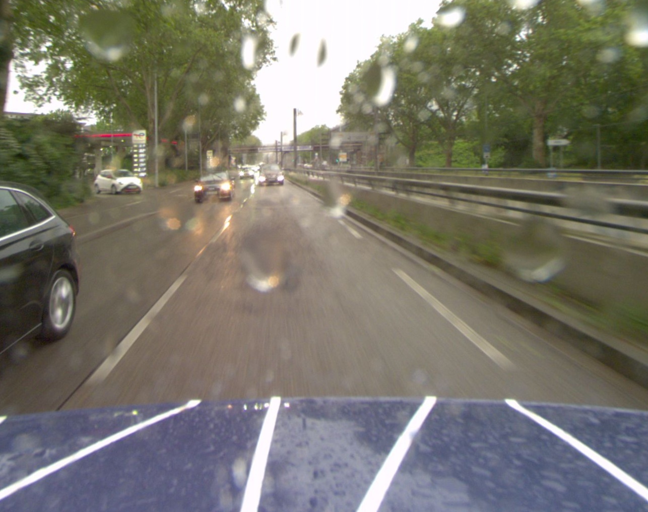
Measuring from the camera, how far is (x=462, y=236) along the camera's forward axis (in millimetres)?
7050

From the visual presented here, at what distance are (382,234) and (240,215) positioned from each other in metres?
6.48

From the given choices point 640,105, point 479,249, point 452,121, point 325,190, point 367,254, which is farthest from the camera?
point 452,121

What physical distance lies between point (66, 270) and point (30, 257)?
531 mm

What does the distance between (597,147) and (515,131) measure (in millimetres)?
11008

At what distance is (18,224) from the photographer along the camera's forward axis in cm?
366

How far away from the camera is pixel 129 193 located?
26.7m

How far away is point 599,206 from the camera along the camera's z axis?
15721 millimetres

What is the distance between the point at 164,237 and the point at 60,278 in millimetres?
6907

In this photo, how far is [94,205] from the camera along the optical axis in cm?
1916

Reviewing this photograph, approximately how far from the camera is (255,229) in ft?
38.7

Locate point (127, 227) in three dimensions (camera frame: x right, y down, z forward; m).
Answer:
(-5.71, -0.79, 12.79)

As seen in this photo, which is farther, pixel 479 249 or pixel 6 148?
pixel 6 148

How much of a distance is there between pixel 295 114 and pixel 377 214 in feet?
106

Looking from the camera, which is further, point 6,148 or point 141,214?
point 141,214

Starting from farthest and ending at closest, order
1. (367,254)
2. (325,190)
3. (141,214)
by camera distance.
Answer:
(325,190)
(141,214)
(367,254)

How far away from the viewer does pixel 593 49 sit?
102 ft

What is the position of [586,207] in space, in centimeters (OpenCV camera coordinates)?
(863, -172, 1631)

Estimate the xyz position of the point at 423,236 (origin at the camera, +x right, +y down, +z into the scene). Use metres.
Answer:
(1.74, -0.40, 8.66)

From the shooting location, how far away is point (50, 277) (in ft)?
13.0

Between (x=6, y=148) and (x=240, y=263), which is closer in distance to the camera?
(x=240, y=263)

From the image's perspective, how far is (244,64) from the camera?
41680 mm

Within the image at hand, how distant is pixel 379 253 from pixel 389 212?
2275 millimetres
